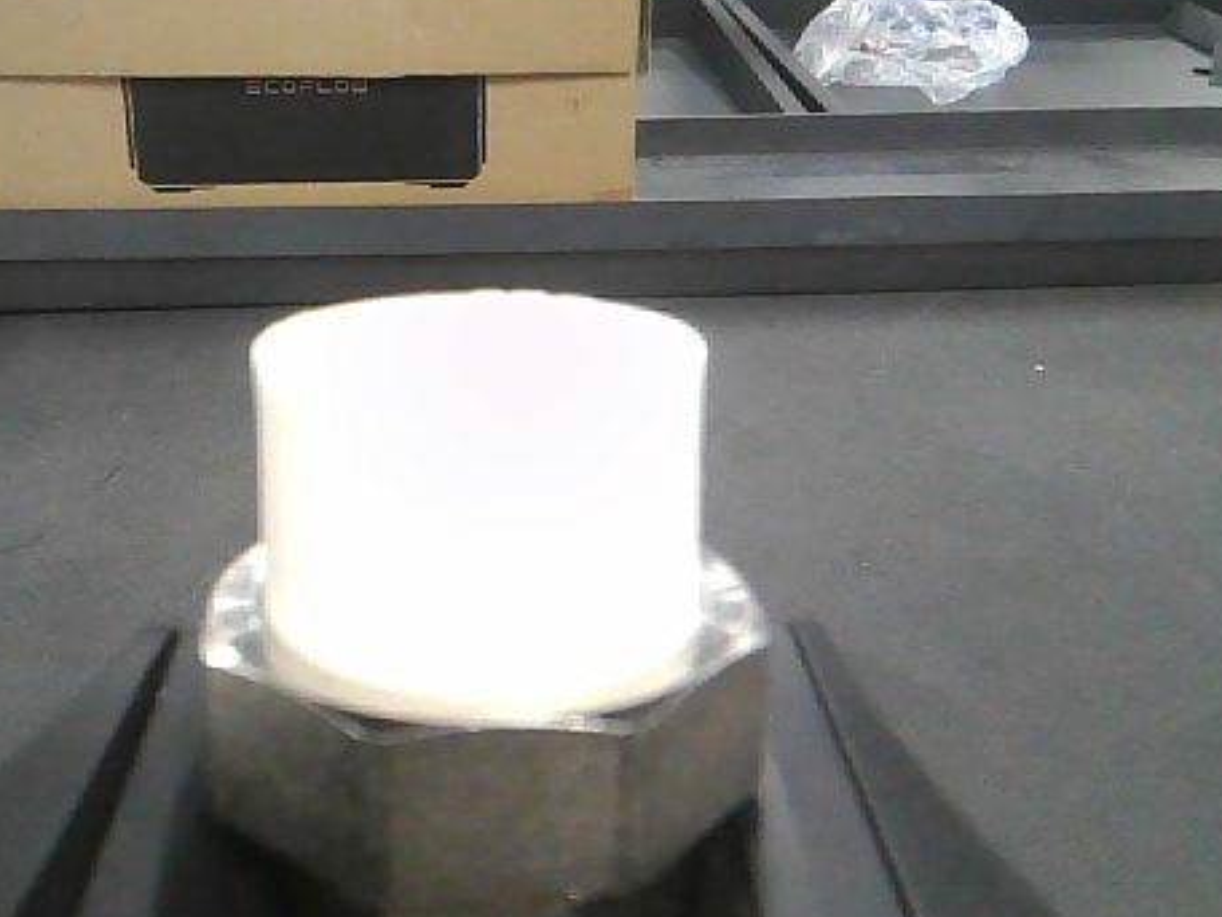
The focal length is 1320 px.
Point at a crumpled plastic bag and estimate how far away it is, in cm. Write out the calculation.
Position in the image: (917, 28)
Endpoints: (809, 24), (1020, 63)
Apparent size = sqrt((1020 - 809)^2 + (63 - 24)^2) = 215 px
True size: about 22.2 cm
Depth = focal length * true size / apparent size = 1320 * 22.2 / 215 = 136.3 cm
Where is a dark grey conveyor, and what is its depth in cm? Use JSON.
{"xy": [1083, 551], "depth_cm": 71.1}
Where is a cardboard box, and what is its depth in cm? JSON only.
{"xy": [280, 28], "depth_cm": 87.7}
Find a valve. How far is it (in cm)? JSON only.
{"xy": [478, 778], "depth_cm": 8.1}
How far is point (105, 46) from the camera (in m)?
0.88
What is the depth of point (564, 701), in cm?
8.3
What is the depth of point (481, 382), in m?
0.10
